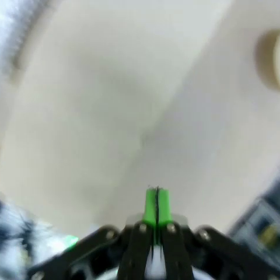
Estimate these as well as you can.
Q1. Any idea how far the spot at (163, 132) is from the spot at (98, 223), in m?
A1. Around 0.201m.

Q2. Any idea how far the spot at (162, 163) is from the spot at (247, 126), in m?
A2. Around 0.163m.

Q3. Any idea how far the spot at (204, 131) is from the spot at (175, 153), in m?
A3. Around 0.058m.

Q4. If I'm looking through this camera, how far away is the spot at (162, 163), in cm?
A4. Around 33.4cm.

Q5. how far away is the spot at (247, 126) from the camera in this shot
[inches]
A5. Around 13.2in.

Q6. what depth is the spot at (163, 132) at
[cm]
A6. Around 31.5cm.

